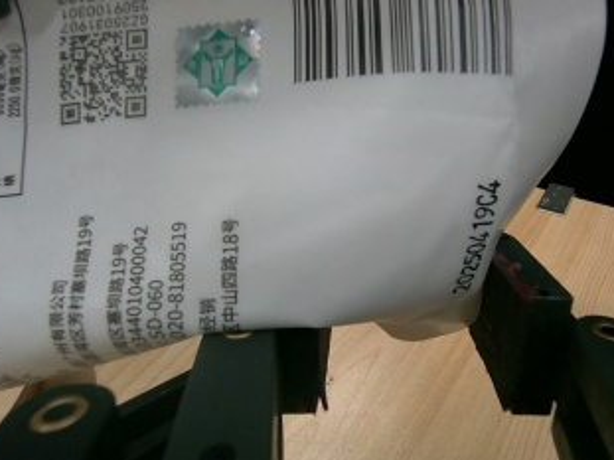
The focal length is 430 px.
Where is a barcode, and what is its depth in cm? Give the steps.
Location: (358, 36)
Opposite edges: (295, 41), (510, 41)
Apparent span = 510 − 295 = 215 px
True span ≈ 3.2 cm
Distance from the camera = focal length × true span ÷ apparent span = 430 × 3.2 ÷ 215 = 6.4 cm
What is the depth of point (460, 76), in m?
0.064
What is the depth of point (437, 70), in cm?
6.4
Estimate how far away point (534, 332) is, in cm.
6.9
